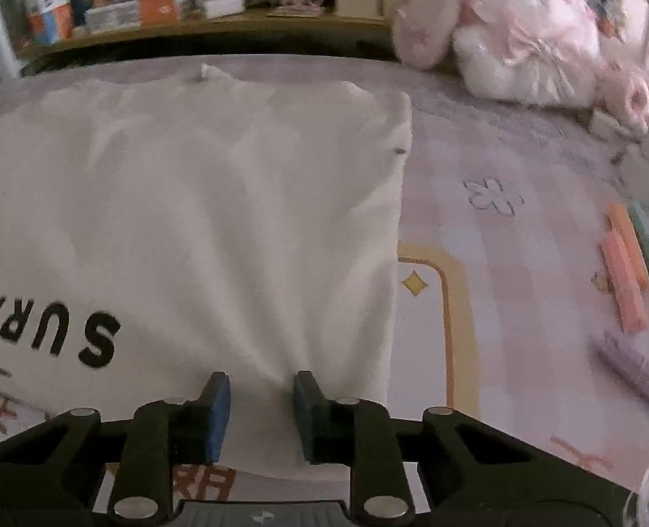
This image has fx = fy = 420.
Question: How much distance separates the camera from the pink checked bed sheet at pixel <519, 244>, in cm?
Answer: 24.3 centimeters

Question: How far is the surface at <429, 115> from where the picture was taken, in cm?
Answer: 35.0 centimeters

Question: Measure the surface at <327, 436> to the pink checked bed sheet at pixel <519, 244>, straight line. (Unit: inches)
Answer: 7.8 inches

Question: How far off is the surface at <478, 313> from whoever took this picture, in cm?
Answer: 20.9 centimeters

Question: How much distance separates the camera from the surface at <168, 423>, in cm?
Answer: 8.2 centimeters

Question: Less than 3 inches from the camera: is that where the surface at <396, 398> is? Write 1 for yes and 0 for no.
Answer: 0

